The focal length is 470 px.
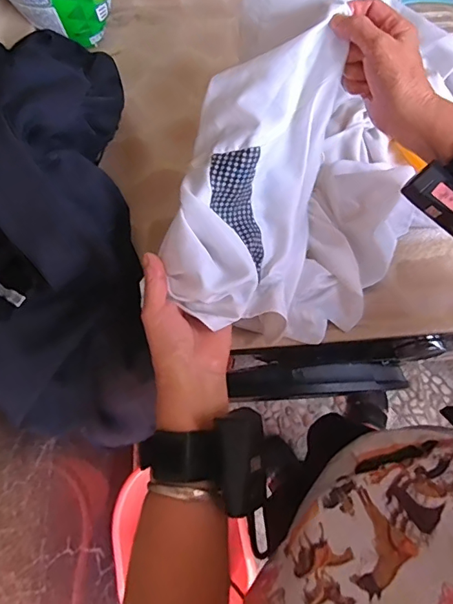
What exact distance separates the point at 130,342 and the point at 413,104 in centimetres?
34.2

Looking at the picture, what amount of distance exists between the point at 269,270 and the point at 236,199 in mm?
77

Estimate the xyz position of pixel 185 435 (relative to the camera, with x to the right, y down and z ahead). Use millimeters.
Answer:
(-31, 97, 378)

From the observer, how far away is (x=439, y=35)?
538 millimetres

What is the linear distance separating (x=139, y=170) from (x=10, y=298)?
210 mm

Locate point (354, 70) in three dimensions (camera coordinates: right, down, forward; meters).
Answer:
(0.118, -0.214, 0.398)

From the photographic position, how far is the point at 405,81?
35.6cm

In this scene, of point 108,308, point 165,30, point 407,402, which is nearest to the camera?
point 108,308

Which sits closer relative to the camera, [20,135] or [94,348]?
[20,135]

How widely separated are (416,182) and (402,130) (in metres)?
0.058

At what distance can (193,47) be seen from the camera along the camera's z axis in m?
0.605

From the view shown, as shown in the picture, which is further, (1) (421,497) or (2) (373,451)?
(2) (373,451)

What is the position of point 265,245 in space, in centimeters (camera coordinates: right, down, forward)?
(3.8, -5.7, 44.7)

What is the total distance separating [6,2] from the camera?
1.833 feet

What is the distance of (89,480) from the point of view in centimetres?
108.6

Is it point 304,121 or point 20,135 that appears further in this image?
point 304,121

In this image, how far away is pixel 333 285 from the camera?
0.470 metres

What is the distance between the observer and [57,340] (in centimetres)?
45.8

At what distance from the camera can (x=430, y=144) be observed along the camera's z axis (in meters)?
0.372

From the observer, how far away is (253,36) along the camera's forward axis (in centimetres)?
45.5

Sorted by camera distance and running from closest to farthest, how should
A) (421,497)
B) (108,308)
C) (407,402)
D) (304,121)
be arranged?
(421,497), (304,121), (108,308), (407,402)

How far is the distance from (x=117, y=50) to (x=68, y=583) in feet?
2.826

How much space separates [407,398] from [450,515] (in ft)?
3.765
